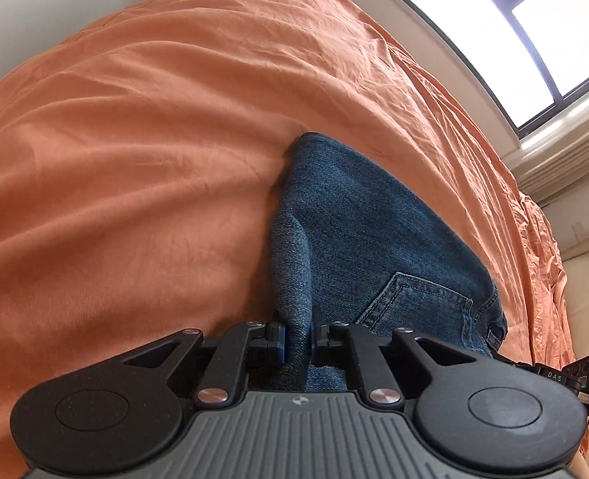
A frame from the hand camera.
Q: Guess how far the point at [220, 189] is from the lens.
A: approx. 14.0cm
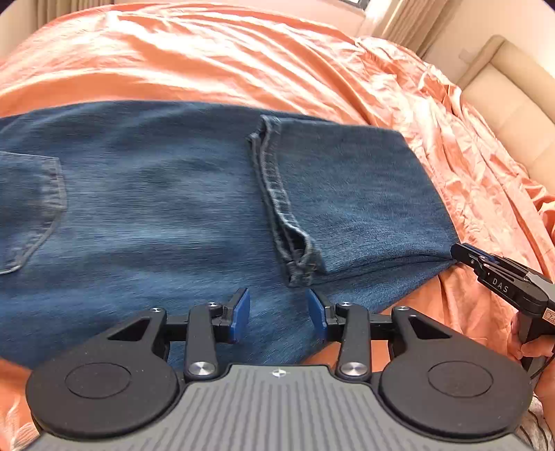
Q: Guess how far the orange bedsheet at [242, 62] is from the lens.
A: approx. 37.6cm
